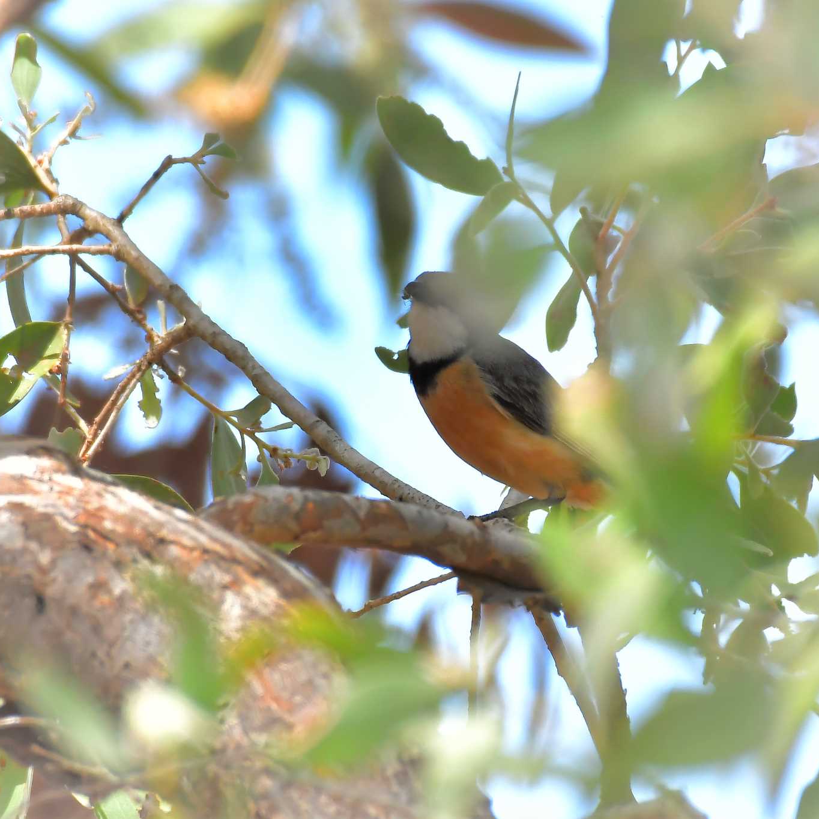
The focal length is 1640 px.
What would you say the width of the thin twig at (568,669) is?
0.007 m

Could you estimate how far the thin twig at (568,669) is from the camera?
0.597 m

